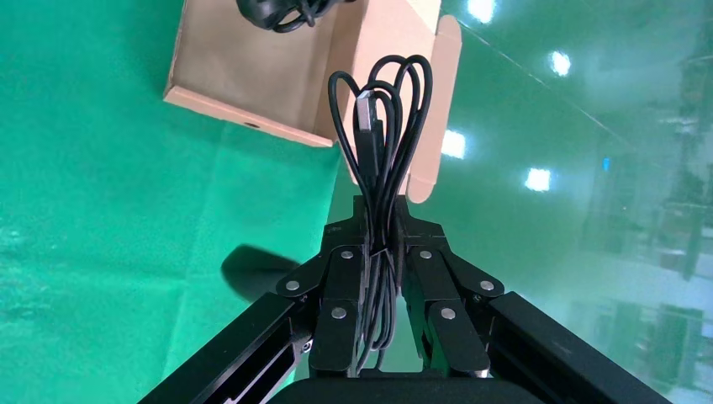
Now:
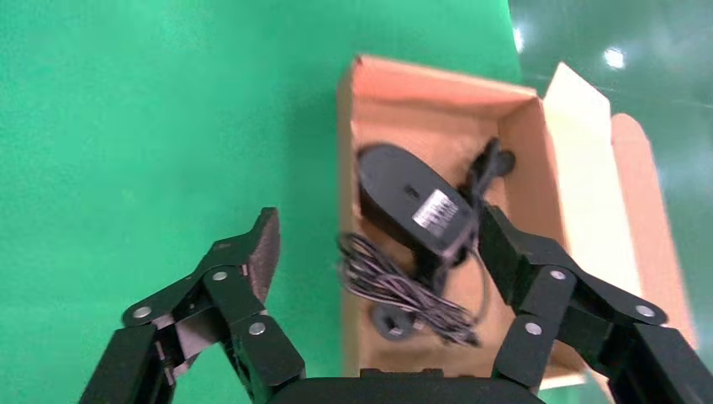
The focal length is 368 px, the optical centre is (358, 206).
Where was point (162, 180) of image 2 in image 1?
out of view
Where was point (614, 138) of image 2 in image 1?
[438, 31]
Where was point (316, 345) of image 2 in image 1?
[149, 49]
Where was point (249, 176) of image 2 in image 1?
out of view
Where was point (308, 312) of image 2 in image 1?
[149, 25]
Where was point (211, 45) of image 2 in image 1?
out of view
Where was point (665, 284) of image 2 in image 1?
[433, 143]
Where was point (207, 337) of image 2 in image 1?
on the gripper
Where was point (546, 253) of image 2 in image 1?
on the gripper
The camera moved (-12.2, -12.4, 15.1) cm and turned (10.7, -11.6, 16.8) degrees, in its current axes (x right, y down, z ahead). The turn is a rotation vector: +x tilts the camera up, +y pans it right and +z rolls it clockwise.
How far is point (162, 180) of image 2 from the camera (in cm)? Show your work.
In image 1: out of view, so can't triangulate
Estimated depth ≈ 24.7 cm
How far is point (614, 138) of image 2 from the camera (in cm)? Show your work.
In image 1: (438, 31)
Lens distortion: small
Without the rotation = (438, 31) rotated by (-10.7, 11.6, -16.8) degrees = (466, 77)
Disparity in x = 466 − 614 = -148 px
Pixels from centre = 466 − 358 = 108 px
Depth = (focal length × move right − pixels from centre × move ahead) / disparity = (368 × (-12.2) − 108 × 15.1) / (-148) = (-4489.6 − 1630.8) / (-148) = -6120.4 / (-148) = 41.4 cm
